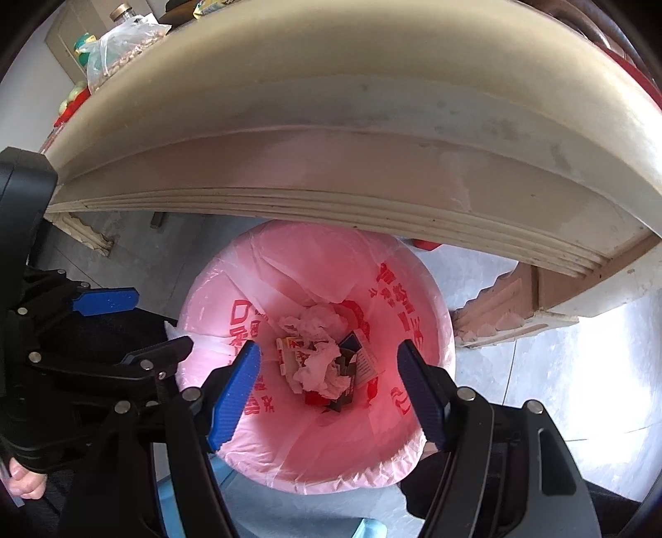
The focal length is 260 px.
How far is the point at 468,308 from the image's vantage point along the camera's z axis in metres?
0.34

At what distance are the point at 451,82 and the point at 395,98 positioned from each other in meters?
0.01

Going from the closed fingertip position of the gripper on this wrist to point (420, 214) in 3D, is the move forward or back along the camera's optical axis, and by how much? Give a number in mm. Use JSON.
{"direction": "back", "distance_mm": 21}

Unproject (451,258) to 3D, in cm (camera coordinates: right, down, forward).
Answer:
(24.8, -4.1, 46.8)

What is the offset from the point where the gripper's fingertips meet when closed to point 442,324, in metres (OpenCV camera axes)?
(0.089, -0.001, 0.054)

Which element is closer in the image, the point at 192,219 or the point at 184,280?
the point at 184,280

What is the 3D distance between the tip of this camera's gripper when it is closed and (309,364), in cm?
25.4

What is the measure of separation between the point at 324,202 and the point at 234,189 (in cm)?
5.1

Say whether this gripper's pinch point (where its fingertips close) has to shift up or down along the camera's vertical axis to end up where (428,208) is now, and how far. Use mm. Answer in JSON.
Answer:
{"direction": "up", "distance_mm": 67}

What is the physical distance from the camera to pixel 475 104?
0.116 feet

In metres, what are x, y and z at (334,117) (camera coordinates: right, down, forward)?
(0.002, -0.039, 0.053)

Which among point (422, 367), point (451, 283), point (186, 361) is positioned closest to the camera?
point (422, 367)

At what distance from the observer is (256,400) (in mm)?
284

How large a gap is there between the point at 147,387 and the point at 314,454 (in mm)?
194

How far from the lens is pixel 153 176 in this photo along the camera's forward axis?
0.402 ft

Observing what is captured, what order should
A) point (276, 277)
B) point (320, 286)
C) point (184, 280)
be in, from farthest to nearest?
1. point (184, 280)
2. point (320, 286)
3. point (276, 277)

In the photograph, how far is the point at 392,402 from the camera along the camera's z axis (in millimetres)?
248

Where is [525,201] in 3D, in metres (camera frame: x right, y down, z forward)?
(0.072, -0.028, 0.069)

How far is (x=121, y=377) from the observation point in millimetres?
74

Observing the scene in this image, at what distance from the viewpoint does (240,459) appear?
0.17m

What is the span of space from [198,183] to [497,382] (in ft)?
1.74

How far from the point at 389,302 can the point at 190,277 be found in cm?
51.0

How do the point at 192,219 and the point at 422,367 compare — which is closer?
the point at 422,367

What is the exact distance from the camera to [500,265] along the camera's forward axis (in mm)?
443

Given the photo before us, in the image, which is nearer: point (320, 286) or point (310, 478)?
point (310, 478)

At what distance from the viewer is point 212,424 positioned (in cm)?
6.3

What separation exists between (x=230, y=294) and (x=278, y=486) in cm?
20.6
